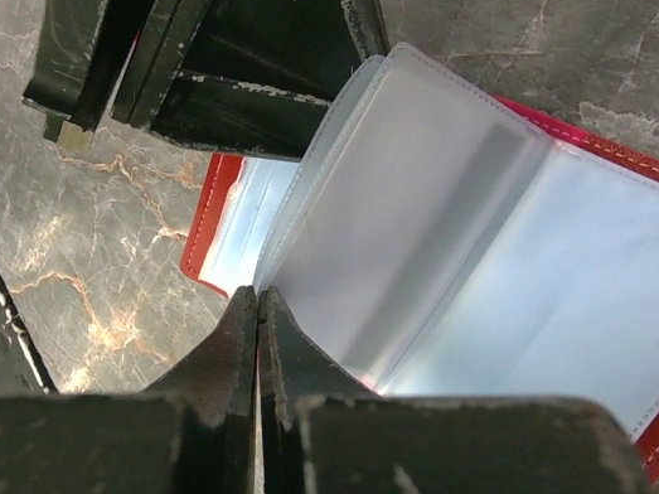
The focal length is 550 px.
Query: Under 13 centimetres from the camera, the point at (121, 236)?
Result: Nope
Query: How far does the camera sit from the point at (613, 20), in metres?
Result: The point at (613, 20) sits about 0.161 metres away.
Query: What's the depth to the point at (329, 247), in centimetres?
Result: I'd say 14.8 centimetres.
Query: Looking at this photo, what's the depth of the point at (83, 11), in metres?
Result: Roughly 0.091 metres from the viewpoint.
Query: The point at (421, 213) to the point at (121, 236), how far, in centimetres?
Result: That's roughly 15.5 centimetres.
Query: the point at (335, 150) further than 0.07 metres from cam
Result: Yep
